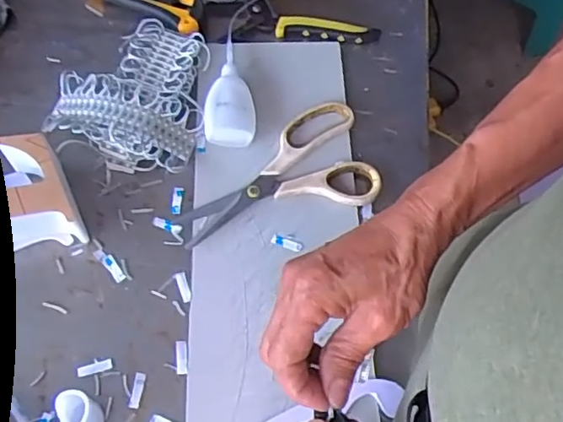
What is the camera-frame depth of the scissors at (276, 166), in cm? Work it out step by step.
Opposite edges: (172, 222), (378, 172)
Real size parallel to the image plane ~ 18.5 cm
Size in the image = sqrt((378 - 172)**2 + (222 - 172)**2) = 212 px
Focal length ~ 600 px
Distance = focal length * real size / size in the image = 600 * 18.5 / 212 = 52.4 cm
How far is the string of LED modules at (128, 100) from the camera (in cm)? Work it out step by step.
Opposite edges: (42, 124), (202, 124)
Real size parallel to the image plane ~ 14.5 cm
Size in the image = 202 - 42 = 160 px
Distance = focal length * real size / size in the image = 600 * 14.5 / 160 = 54.4 cm
